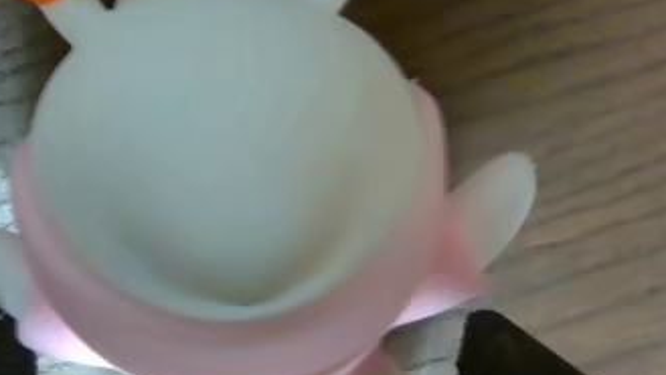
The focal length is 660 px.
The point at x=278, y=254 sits 2.8 inches from the camera.
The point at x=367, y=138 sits 2.9 inches from the camera.
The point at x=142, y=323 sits 2.8 inches from the camera.
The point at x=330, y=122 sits 2.8 inches from the camera.
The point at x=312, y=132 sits 2.8 inches from the camera.
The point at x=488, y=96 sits 4.3 inches from the camera.
